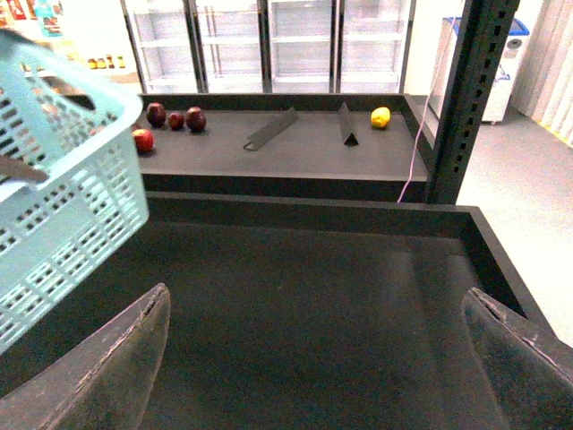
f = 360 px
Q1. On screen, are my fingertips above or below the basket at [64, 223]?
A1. Below

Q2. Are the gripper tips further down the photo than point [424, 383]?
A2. No

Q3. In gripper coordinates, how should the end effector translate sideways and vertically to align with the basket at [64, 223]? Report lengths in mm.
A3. 234 millimetres to the left; 114 millimetres down

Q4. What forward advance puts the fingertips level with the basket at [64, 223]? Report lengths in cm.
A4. Roughly 23.3 centimetres

